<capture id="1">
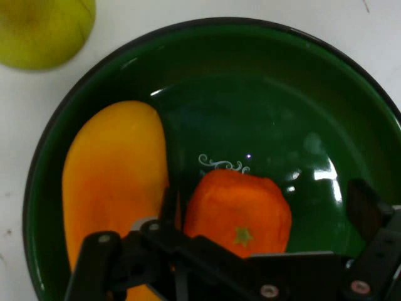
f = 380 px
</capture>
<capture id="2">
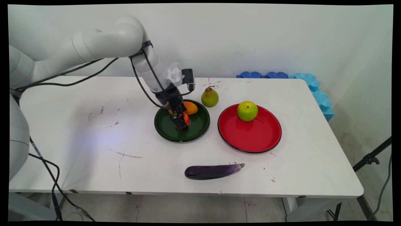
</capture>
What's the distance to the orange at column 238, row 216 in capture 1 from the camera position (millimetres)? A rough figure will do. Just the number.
183

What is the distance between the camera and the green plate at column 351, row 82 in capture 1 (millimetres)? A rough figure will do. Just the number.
209

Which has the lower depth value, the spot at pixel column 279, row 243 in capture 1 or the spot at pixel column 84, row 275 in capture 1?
spot at pixel column 84, row 275 in capture 1

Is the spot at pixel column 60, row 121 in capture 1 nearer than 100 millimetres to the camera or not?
No

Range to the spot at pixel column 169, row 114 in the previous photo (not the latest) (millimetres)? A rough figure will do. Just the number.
235

